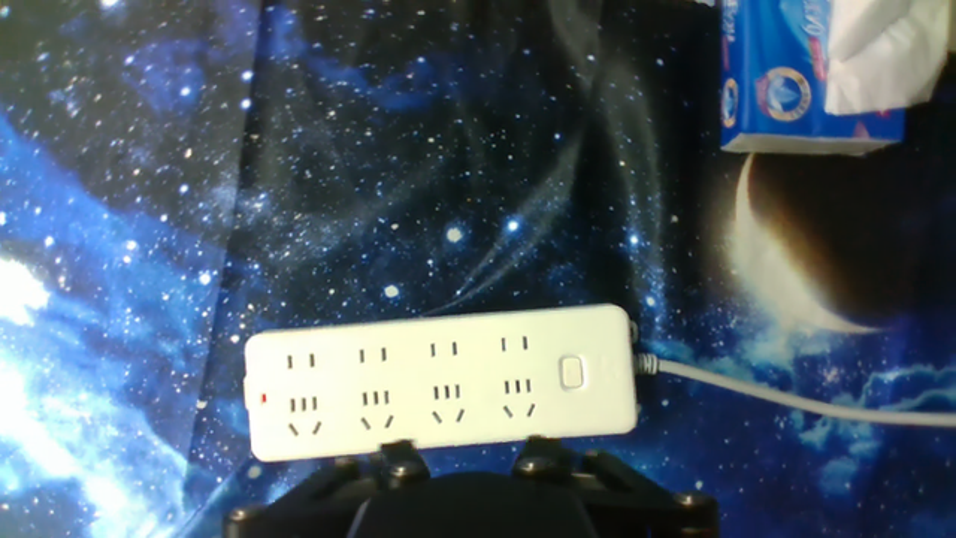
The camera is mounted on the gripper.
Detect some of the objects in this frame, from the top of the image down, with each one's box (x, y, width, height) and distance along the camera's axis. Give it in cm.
1. blue tissue pack: [721, 0, 184, 154]; 39.0 cm
2. white power strip: [245, 305, 393, 157]; 39.9 cm

